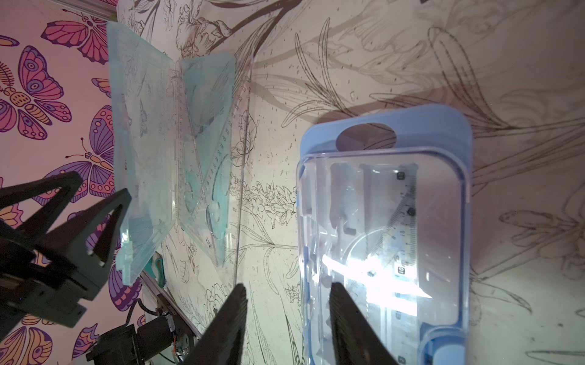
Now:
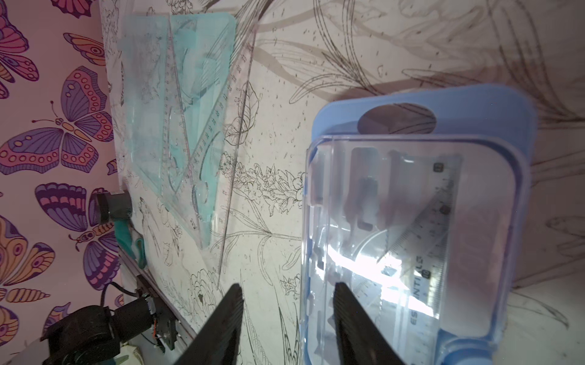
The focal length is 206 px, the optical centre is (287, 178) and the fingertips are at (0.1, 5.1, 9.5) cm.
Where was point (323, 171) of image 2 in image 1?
[310, 185]
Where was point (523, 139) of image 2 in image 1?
[463, 148]
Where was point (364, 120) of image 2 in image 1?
[342, 139]
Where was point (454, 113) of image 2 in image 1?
[409, 129]
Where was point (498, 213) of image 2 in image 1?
[450, 212]
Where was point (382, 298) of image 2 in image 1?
[369, 297]
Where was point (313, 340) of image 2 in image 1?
[316, 343]
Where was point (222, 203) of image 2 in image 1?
[232, 220]
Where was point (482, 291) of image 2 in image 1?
[448, 282]
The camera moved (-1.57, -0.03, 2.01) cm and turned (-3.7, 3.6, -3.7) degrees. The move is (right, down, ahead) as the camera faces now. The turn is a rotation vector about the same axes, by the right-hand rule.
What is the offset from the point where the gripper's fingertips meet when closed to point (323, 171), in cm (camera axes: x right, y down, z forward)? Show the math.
Same point in image 1: (310, 185)
Lens distortion: small
With the camera's turn undone = (310, 185) rotated by (3.7, -3.6, 3.7) degrees = (297, 173)
Disparity in x = 297 − 323 = -26 px
Pixels from centre = 297 − 287 = 10 px
Depth = (focal length × move right − pixels from centre × move ahead) / disparity = (206 × (-1.57) − 10 × 2.01) / (-26) = (-323.42 − 20.1) / (-26) = -343.52 / (-26) = 13.2 cm
Right of the camera = (x − centre x) × depth / focal length = (323 − 287) × 13.2 / 206 = 2.3 cm
Down from the camera = (y − centre y) × depth / focal length = (171 − 178) × 13.2 / 206 = -0.4 cm
From the fingertips = (right, down, depth) − fingertips = (2.3, -0.4, 13.2) − (0.1, 5.1, 9.5) = (2.2, -5.5, 3.7) cm
Would closing now pinch that exact spot? no
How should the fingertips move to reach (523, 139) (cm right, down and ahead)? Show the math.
Same point in image 1: (463, 148)
Lens distortion: small
With the camera's turn undone = (463, 148) rotated by (3.7, -3.6, 3.7) degrees = (445, 147)
Disparity in x = 445 − 523 = -78 px
Pixels from centre = 445 − 287 = 158 px
Depth = (focal length × move right − pixels from centre × move ahead) / disparity = (206 × (-1.57) − 158 × 2.01) / (-78) = (-323.42 − 317.58) / (-78) = -641 / (-78) = 8.2 cm
Right of the camera = (x − centre x) × depth / focal length = (523 − 287) × 8.2 / 206 = 9.4 cm
Down from the camera = (y − centre y) × depth / focal length = (139 − 178) × 8.2 / 206 = -1.6 cm
From the fingertips = (right, down, depth) − fingertips = (9.4, -1.6, 8.2) − (0.1, 5.1, 9.5) = (9.3, -6.7, -1.3) cm
Would closing now pinch that exact spot? no
